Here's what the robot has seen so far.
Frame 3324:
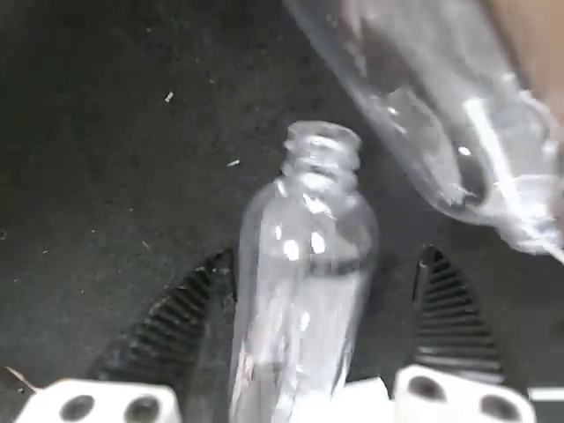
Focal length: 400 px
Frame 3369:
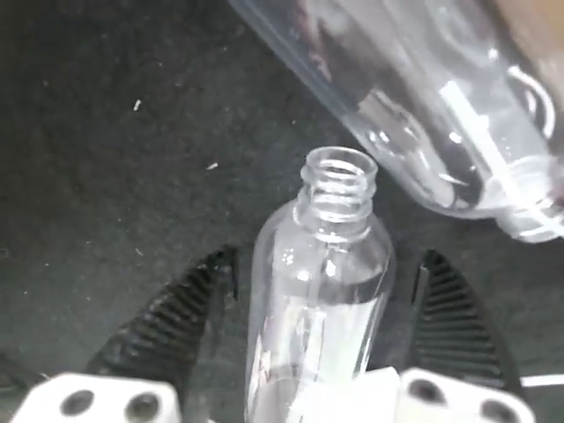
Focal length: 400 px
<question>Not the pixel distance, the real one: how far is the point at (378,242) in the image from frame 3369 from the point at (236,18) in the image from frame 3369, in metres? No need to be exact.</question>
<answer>0.08 m.</answer>
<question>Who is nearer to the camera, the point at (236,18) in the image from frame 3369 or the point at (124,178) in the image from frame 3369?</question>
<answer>The point at (236,18) in the image from frame 3369.</answer>
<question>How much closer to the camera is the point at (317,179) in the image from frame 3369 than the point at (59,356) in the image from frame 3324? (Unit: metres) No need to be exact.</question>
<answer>0.06 m.</answer>
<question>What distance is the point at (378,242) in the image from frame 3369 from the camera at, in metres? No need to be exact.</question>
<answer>0.13 m.</answer>
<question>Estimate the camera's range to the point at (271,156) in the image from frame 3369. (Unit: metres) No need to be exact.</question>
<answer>0.13 m.</answer>
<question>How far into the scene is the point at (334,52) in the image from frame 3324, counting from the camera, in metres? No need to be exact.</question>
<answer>0.12 m.</answer>
